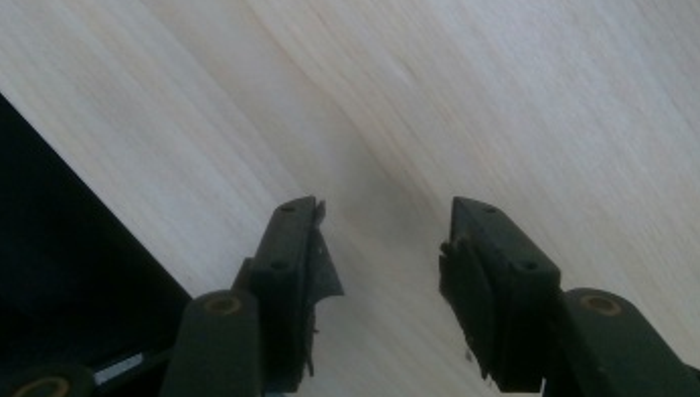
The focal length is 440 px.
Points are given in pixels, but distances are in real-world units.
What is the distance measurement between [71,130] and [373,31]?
0.353ft

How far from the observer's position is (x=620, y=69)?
0.14 meters

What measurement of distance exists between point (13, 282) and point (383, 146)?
0.26m

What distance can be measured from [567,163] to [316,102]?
85 millimetres

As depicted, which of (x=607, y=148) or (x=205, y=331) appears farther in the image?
(x=607, y=148)

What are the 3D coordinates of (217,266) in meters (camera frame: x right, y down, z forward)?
(-0.049, 0.025, 0.162)

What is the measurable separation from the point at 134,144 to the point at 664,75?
0.569 ft

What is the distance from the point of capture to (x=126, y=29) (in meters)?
0.14

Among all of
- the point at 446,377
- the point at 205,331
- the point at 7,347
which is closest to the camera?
the point at 205,331

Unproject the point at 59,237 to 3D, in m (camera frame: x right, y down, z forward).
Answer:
(-0.177, 0.024, 0.263)

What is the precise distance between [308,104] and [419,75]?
1.45 inches

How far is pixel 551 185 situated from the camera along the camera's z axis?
14.8 centimetres

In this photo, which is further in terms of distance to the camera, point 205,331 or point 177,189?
point 177,189

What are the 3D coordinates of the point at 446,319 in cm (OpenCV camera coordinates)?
(3.6, 4.5, 16.4)

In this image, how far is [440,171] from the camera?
148mm

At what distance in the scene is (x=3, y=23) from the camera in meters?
0.14

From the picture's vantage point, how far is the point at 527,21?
0.442 feet

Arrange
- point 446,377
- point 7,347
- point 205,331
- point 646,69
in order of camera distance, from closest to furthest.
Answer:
point 205,331
point 646,69
point 446,377
point 7,347

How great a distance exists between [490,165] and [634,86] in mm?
50

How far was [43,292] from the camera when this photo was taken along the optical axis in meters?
0.27

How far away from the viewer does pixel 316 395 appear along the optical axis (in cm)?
17.6

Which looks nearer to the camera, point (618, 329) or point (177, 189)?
point (618, 329)

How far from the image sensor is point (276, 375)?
7.5 centimetres
